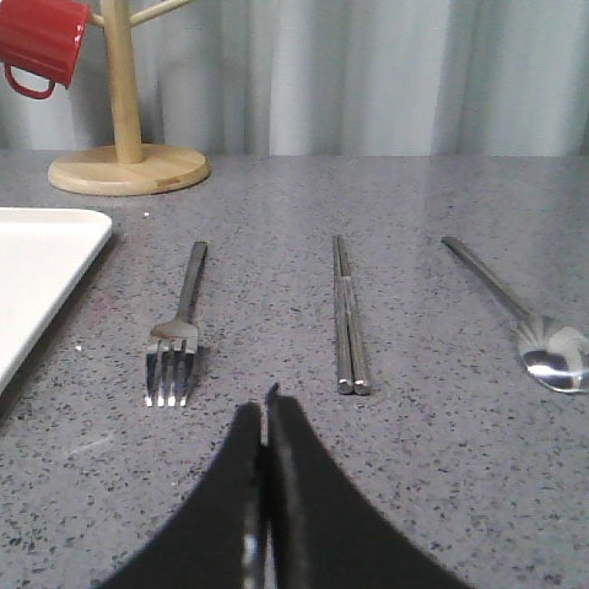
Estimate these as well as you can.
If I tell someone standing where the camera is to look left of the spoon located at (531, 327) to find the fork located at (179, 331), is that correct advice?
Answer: Yes.
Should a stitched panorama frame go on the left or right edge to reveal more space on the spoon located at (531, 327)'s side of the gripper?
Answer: Right.
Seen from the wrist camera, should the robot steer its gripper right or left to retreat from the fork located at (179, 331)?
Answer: Right.
